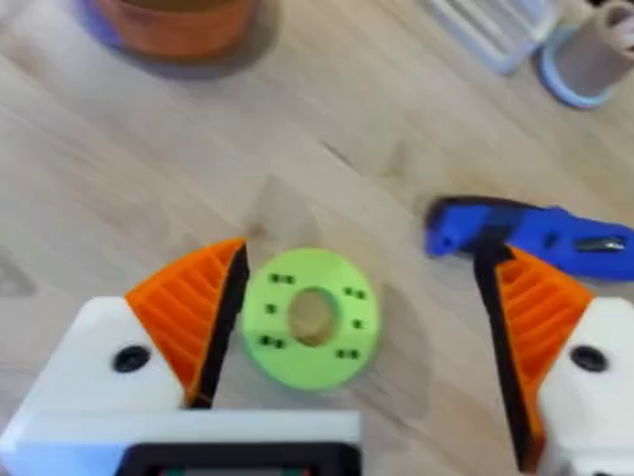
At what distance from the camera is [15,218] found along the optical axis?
0.292 m

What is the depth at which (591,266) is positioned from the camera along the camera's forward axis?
1.166ft

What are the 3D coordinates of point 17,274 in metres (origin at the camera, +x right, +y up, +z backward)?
(-0.169, -0.021, -0.288)

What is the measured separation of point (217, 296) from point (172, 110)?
192 mm

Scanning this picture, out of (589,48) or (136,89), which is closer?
(136,89)

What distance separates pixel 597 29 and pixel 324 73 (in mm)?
224

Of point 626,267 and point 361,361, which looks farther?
point 626,267

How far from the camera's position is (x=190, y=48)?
0.994 feet

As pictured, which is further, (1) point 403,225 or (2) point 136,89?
(1) point 403,225

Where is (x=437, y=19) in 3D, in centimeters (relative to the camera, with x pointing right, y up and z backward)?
(10.4, 18.8, -40.5)

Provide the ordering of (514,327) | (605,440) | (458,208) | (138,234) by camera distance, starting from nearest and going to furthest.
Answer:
1. (605,440)
2. (514,327)
3. (138,234)
4. (458,208)

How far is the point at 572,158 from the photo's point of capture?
1.368 ft

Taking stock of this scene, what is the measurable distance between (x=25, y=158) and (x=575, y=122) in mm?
433

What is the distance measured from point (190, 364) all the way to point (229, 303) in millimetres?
31

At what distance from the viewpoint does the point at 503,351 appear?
164mm

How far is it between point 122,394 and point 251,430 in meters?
0.046

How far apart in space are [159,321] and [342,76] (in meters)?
0.262

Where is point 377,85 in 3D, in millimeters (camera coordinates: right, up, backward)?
(48, 120, -376)

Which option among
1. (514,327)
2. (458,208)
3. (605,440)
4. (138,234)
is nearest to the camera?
(605,440)

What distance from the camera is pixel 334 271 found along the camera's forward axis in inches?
12.45

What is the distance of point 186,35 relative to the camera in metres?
0.286

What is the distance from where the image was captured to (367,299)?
318 millimetres

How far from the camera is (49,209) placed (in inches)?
11.73
